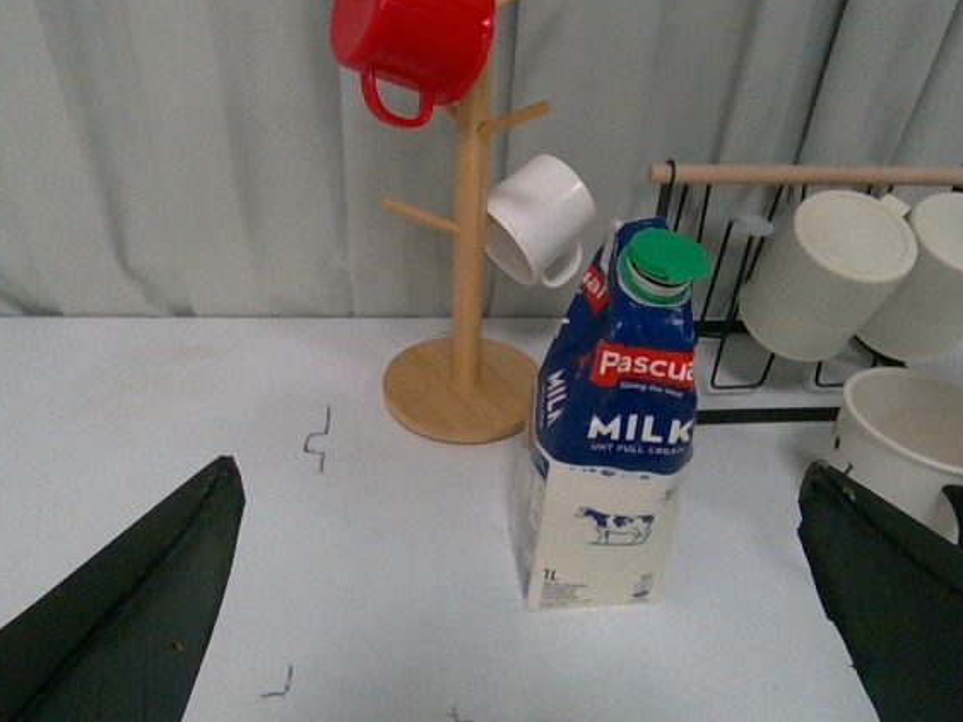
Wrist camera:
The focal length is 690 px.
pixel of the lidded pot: Not in view.
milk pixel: (609, 416)
